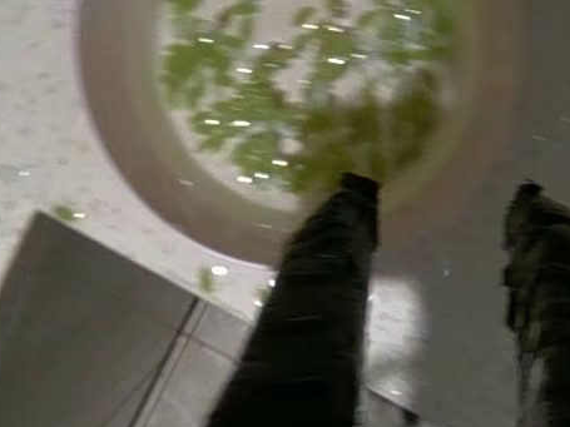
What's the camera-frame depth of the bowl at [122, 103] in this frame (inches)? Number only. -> 10.3
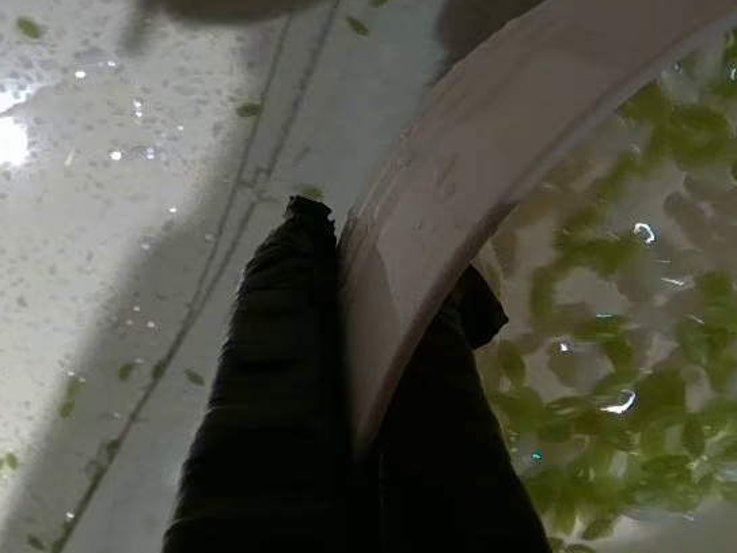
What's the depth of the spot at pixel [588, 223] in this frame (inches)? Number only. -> 6.4
